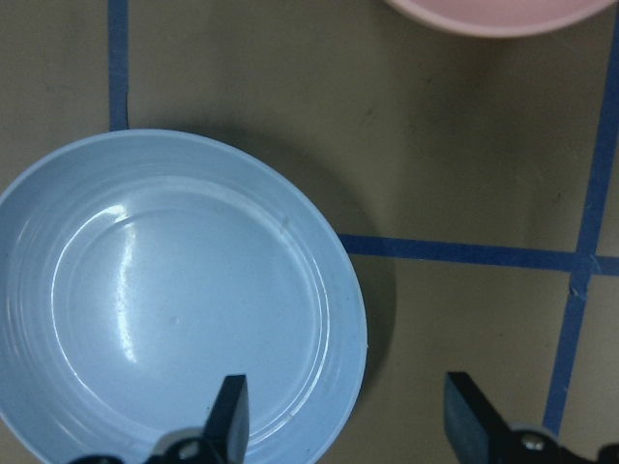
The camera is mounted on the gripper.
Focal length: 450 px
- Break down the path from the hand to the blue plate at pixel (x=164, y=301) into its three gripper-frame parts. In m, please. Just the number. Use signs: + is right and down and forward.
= -0.089, -0.012, 0.079
